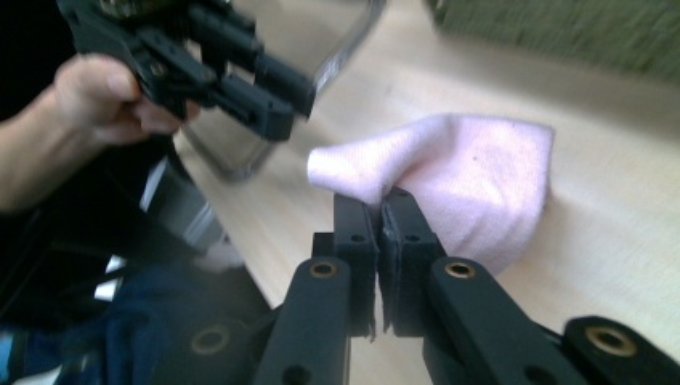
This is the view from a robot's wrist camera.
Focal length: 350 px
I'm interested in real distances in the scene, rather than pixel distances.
1. How far apart, point to point, are pixel 186,60 and pixel 125,244?
0.385 meters
2. Given pixel 125,244 and pixel 186,60, return the one closer to the camera.
pixel 186,60
3. What's the depth of pixel 360,251 in this frame?
0.074 meters
4. Which object has the greater depth, pixel 538,175 or pixel 603,172?
pixel 603,172
